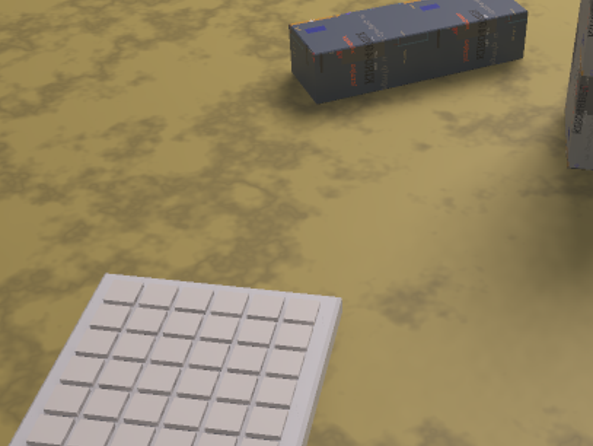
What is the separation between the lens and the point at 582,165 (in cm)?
61.4

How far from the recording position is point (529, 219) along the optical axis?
57.8 centimetres

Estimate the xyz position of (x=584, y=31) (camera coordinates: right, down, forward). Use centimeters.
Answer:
(17.3, -11.5, 57.8)

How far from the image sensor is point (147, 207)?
1.990ft

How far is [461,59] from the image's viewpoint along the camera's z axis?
715 millimetres

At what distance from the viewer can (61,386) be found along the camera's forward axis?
46.8cm

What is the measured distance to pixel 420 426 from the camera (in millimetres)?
455

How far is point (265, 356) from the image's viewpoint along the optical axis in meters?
0.479

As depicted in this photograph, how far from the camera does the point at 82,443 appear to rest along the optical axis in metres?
0.439

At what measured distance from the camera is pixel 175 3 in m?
0.829
